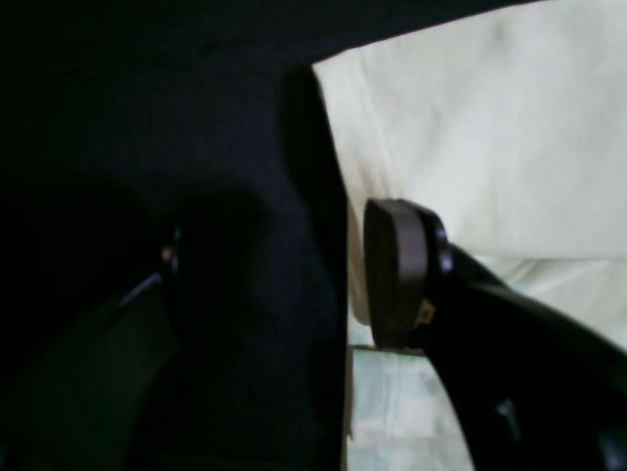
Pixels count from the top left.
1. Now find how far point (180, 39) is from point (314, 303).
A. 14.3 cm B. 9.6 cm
A.
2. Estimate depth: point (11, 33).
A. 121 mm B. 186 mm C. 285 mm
B.
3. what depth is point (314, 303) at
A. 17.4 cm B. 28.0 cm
A.
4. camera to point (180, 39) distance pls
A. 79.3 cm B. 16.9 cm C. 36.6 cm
B.
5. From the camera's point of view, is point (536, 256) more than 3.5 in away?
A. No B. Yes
B.
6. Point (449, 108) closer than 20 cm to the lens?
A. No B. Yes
B.
